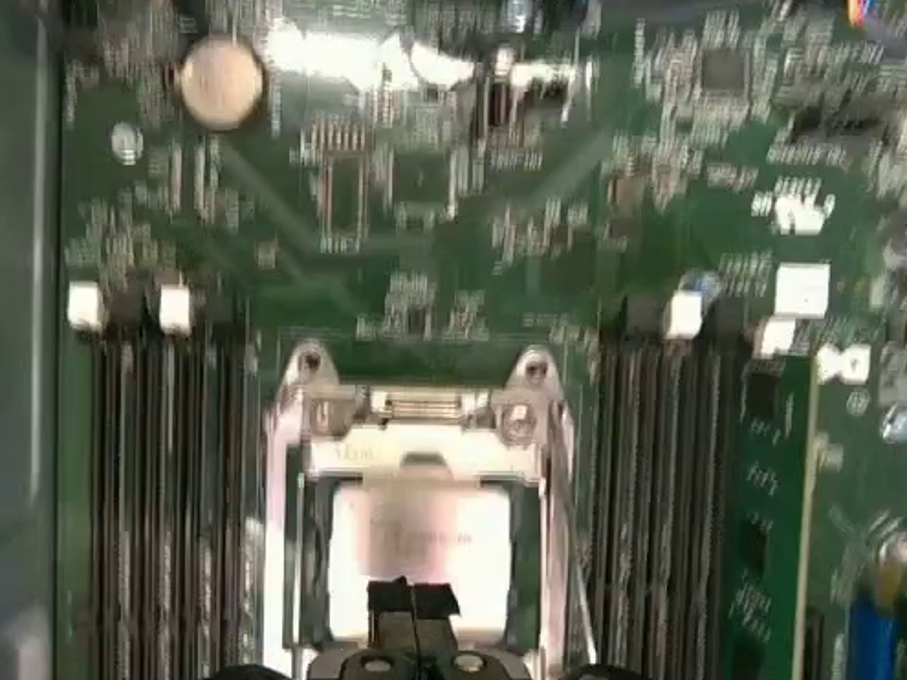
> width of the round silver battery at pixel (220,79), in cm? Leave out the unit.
2.0
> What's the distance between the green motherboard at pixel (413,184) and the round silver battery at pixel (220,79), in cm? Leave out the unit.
5.3
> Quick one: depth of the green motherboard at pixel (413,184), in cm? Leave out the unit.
18.1
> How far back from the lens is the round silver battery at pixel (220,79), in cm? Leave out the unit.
17.4
